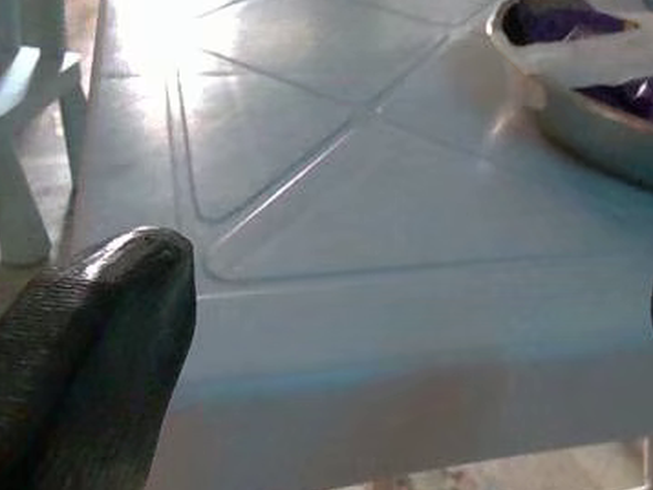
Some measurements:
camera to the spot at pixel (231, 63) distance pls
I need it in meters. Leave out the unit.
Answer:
0.306
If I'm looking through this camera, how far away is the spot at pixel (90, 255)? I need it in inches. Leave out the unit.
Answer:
3.5
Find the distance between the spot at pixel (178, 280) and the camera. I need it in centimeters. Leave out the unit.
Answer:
9.8
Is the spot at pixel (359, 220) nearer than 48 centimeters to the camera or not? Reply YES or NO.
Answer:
YES
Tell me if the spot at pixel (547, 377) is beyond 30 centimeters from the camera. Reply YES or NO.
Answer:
NO
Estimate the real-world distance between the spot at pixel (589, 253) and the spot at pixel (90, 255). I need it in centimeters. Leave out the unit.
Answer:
15.6
